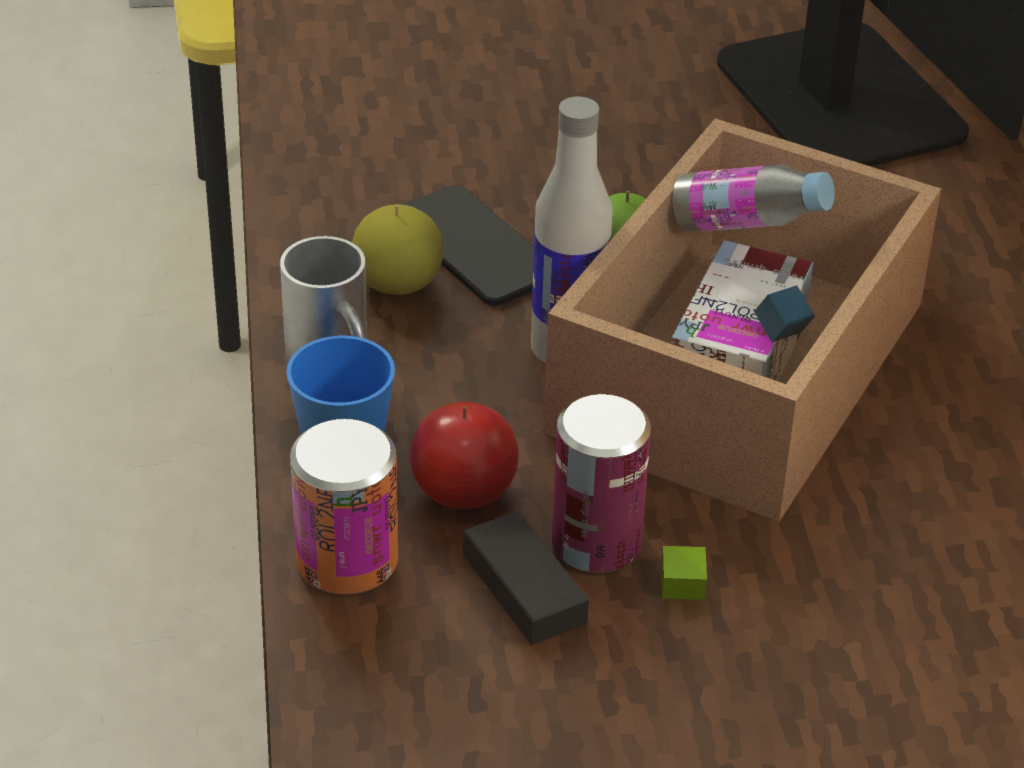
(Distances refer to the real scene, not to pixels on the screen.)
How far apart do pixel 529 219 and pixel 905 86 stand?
16.26 inches

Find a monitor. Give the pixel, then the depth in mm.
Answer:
[878,82], 2117 mm

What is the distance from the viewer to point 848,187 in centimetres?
182.6

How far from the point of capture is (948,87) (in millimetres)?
2132

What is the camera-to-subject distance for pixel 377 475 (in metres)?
1.54

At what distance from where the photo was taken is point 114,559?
101.30 inches

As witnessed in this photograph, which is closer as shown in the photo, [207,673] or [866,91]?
[866,91]

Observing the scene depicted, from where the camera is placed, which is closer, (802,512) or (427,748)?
(427,748)

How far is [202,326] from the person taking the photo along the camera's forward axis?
2897 millimetres

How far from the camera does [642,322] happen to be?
6.010ft

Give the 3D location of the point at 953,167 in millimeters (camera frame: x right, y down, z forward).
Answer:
(401, -197, 2031)

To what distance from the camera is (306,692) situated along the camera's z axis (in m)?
1.54

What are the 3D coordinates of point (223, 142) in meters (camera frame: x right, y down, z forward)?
(-0.343, -0.287, 2.657)

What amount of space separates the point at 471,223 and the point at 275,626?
489 mm

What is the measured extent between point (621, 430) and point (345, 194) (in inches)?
20.14

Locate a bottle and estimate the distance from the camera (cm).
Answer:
(748, 197), 174.9 cm

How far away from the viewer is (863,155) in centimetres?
202.5

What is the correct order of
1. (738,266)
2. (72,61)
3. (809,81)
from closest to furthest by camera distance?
1. (738,266)
2. (809,81)
3. (72,61)

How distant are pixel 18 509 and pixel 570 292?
115.5 cm
